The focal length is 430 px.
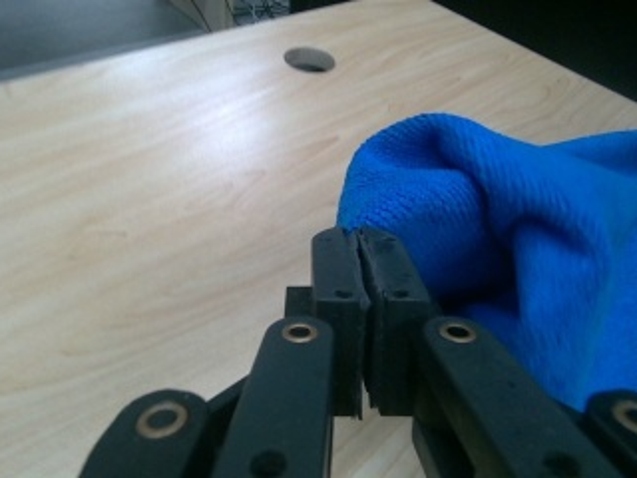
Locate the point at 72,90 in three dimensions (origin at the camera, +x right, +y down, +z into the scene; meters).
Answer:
(-0.188, -0.114, 0.325)

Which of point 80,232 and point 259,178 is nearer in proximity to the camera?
point 80,232

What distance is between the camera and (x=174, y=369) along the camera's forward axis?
198 mm

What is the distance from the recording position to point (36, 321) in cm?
20.3

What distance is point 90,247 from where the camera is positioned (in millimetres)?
235

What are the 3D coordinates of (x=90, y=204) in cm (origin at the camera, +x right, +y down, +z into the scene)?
(-13.7, -2.1, 25.5)

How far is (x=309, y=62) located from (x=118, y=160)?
0.208 meters

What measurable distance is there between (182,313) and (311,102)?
0.219 m

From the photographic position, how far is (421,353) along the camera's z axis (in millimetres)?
74

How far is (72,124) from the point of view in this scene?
300 millimetres

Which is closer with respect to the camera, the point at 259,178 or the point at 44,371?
the point at 44,371

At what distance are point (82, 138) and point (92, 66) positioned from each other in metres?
0.096

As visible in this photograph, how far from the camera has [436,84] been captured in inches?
16.24

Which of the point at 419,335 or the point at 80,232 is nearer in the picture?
the point at 419,335

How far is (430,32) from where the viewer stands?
1.604 feet

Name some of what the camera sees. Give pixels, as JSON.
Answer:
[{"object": "blue cloth", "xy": [524, 230]}]

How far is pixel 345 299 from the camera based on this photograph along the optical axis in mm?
80

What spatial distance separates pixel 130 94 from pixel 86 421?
24.8cm
